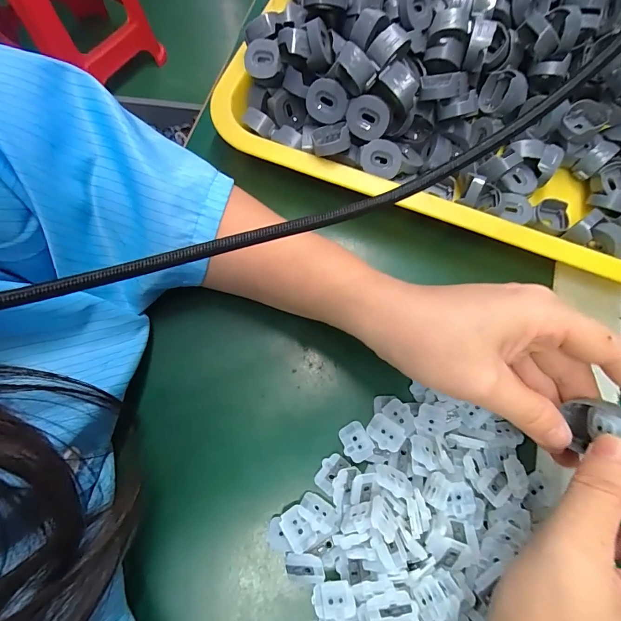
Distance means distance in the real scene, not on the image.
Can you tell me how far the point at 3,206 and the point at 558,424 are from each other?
277mm

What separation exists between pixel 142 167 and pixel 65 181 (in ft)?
0.129

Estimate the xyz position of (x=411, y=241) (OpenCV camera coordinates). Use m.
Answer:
(0.077, -0.053, 0.280)

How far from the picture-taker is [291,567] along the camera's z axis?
20.0 centimetres

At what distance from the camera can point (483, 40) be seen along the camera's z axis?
23.3cm

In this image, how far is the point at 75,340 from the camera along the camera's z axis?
7.79 inches

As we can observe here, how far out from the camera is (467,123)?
0.269 m

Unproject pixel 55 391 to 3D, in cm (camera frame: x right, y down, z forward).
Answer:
(-11.7, 3.7, 16.8)

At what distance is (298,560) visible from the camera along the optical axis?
19.8cm

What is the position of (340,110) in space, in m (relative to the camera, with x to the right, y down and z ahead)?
(0.020, -0.134, 0.245)

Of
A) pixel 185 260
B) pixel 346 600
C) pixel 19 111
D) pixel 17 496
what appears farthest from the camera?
pixel 346 600

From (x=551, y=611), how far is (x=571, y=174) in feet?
0.927

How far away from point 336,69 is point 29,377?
9.70 inches

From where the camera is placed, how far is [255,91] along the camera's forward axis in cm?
27.1

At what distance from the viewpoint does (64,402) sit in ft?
0.554

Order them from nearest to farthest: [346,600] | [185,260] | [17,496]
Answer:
[185,260], [17,496], [346,600]

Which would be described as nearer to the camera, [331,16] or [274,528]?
[274,528]

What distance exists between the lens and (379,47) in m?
0.221

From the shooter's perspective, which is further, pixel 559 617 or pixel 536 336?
pixel 536 336

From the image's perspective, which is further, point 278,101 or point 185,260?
point 278,101

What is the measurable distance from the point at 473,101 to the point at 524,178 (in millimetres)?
67

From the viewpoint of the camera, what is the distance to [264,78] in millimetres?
261
